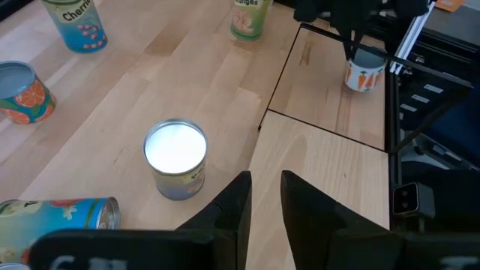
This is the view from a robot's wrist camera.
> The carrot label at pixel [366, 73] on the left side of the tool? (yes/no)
no
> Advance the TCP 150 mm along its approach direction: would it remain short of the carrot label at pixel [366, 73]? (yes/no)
yes
